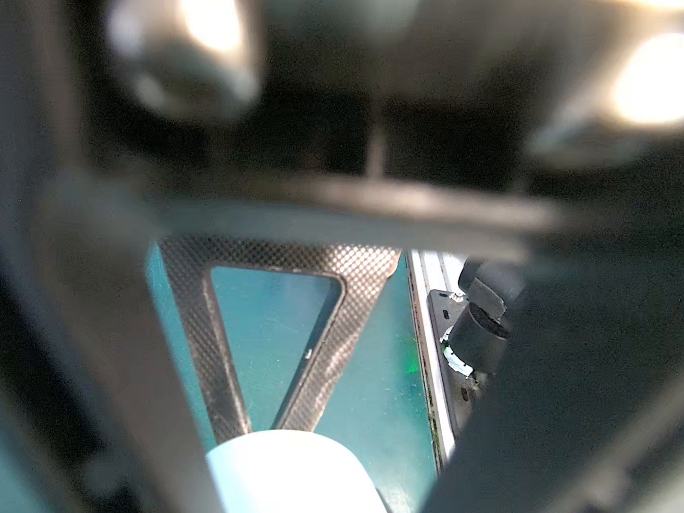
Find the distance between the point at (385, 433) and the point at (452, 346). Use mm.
126

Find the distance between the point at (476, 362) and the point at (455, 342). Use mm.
28

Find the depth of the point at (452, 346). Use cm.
40.8

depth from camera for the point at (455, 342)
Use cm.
40.7

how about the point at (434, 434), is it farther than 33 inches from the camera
no

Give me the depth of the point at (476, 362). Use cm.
39.0

